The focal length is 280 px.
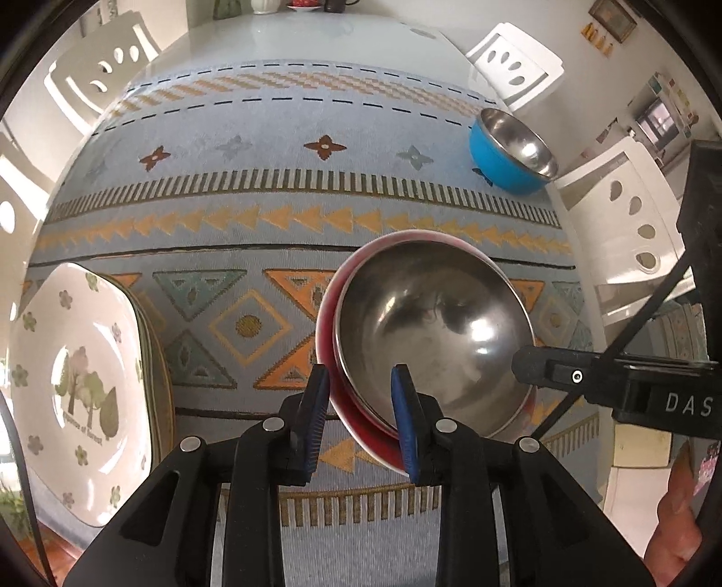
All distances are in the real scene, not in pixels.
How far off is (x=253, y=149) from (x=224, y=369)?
0.707 feet

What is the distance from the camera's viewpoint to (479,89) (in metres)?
0.402

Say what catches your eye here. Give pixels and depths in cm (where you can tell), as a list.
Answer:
- blue bowl (510, 151)
- steel bowl (433, 333): 17.0 cm
- red bowl (328, 317): 13.7 cm

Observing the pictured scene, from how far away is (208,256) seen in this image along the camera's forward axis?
200 millimetres

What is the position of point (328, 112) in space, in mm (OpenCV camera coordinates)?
(-36, -231, 280)

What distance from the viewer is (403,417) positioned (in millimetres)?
89

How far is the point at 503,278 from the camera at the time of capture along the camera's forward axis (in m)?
0.158

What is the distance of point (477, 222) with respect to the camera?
263 mm

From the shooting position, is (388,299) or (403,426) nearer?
(403,426)

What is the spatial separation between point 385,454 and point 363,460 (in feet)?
0.251

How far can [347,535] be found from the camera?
152 millimetres

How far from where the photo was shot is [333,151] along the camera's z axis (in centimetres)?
25.7

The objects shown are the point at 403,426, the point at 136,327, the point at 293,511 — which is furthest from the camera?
the point at 293,511

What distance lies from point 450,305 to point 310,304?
0.327 ft

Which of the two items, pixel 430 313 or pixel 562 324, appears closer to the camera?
pixel 430 313

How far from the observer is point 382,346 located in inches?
6.38

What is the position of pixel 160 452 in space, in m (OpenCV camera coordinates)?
(-0.114, 0.086, 0.111)

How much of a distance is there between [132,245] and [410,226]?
0.853 feet
